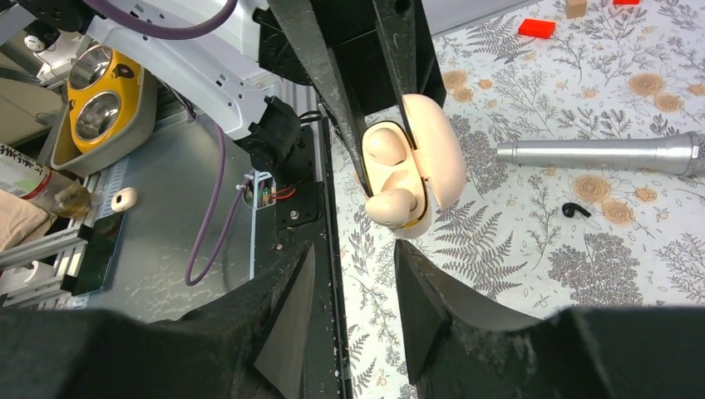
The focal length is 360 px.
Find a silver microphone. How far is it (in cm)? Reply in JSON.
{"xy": [672, 154], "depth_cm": 39.5}
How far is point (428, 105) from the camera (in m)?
0.140
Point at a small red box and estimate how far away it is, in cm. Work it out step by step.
Position in the image: (534, 28)
Endpoints: (519, 25), (554, 30)
Size in pixels = √((554 - 519)² + (30 - 25)²) = 35 px
Actual size ≈ 5.4 cm
Depth = focal length × actual size / size in pixels = 360 × 5.4 / 35 = 55.5 cm
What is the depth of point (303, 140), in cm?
63.5
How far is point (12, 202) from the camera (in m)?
1.097
